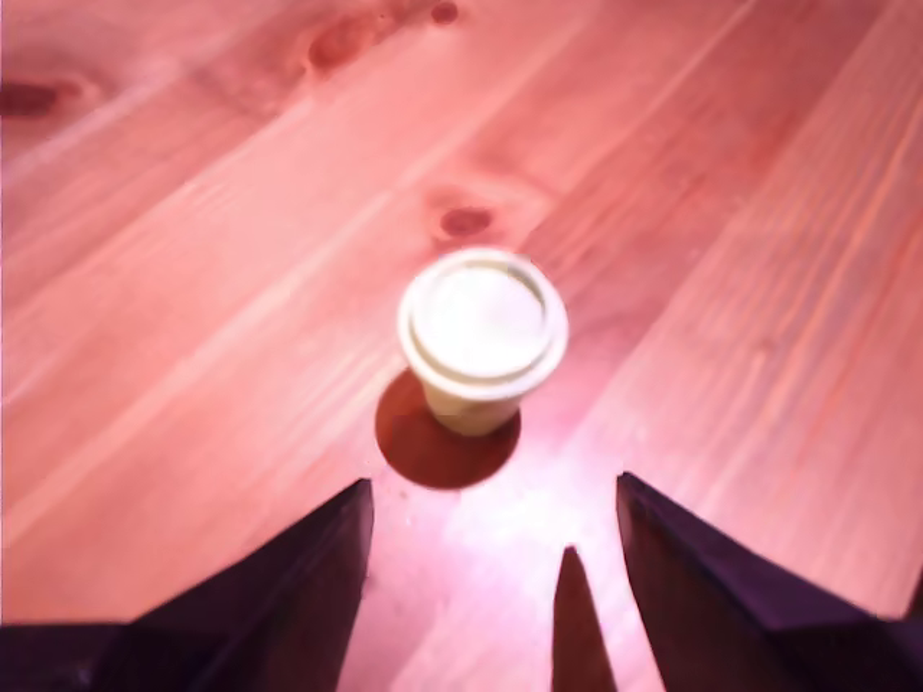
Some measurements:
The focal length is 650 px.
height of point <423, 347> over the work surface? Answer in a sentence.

It's 4.0 cm up.

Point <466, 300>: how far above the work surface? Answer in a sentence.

Its height is 3.9 cm.

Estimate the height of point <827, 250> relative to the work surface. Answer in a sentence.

It's 0.0 cm up.

